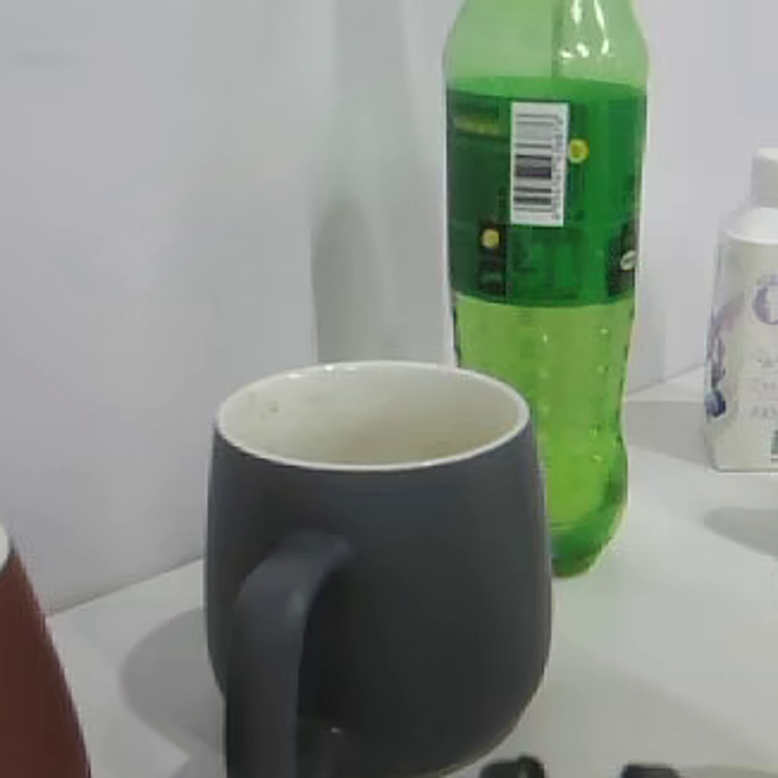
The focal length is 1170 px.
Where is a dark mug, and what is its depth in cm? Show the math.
Location: (378, 566)
Edge pixels: (206, 598), (548, 564)
Apparent size = √((548 − 206)² + (598 − 564)²) = 344 px
Real size ≈ 8.5 cm
Depth = focal length × real size / apparent size = 1170 × 8.5 / 344 = 28.9 cm
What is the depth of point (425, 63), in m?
0.42
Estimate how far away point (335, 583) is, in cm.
26.2
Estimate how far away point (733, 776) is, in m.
0.30
